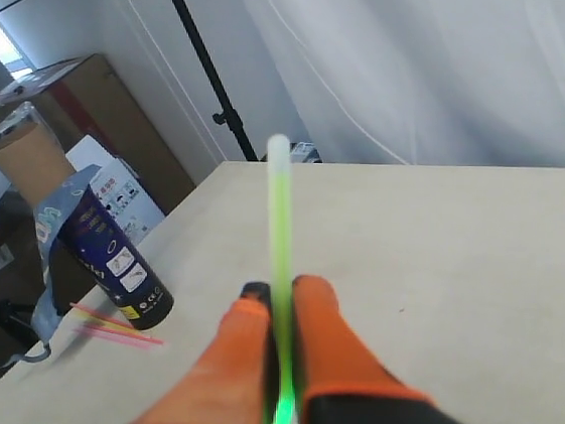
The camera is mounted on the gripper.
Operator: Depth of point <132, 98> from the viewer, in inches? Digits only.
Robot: 74.4
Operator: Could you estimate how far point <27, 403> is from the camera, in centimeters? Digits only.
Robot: 60.3
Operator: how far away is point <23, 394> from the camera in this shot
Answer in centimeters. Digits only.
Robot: 61.8
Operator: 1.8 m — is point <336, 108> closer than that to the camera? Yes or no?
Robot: yes
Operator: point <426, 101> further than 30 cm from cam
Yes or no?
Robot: yes
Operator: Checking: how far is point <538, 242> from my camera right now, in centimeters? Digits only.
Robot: 50.7
